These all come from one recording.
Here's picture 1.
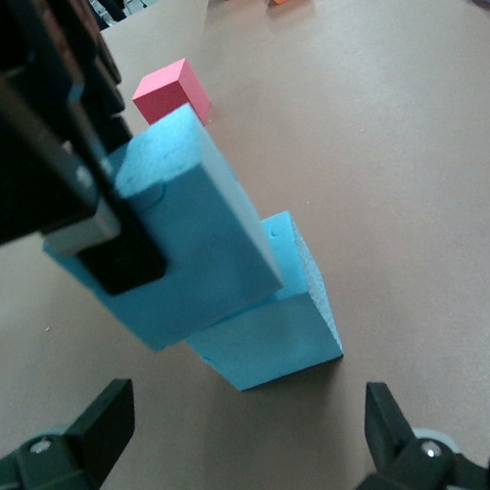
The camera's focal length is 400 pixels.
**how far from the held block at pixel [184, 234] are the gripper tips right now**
75 mm away.

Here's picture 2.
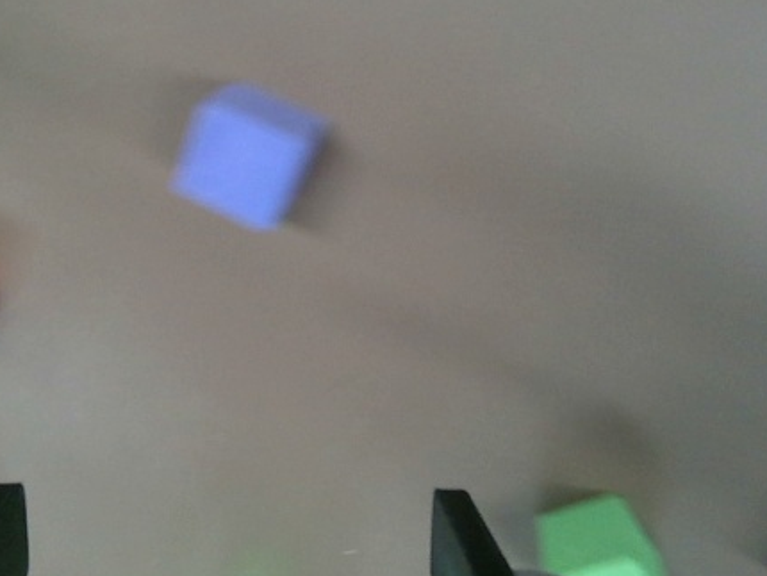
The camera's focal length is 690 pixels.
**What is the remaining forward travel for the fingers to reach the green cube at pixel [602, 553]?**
261 mm ahead.

